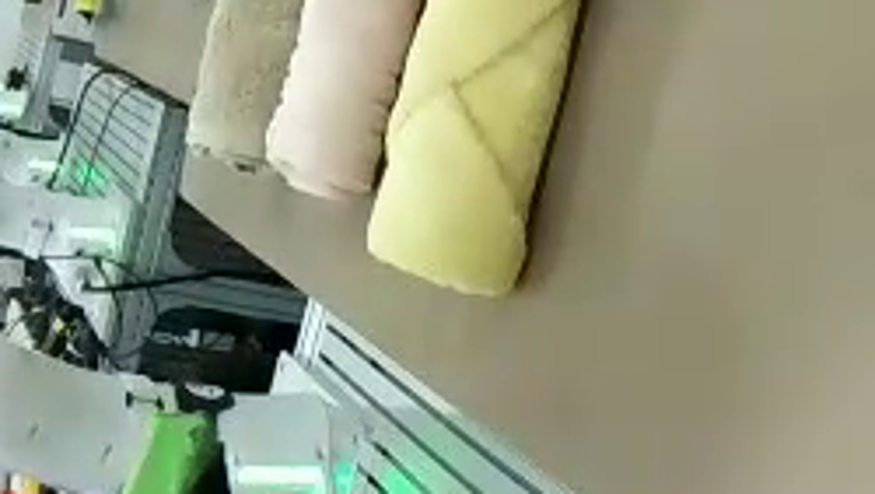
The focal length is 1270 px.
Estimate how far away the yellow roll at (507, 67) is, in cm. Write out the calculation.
Real size ~ 7.9 cm
Endpoints: (411, 44), (564, 81)
Size in pixels = sqrt((564 - 411)**2 + (81 - 44)**2) = 157 px
Depth = focal length * real size / size in pixels = 1270 * 7.9 / 157 = 63.9 cm
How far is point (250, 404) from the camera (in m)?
1.099
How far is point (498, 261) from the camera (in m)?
0.608
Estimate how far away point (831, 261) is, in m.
0.459
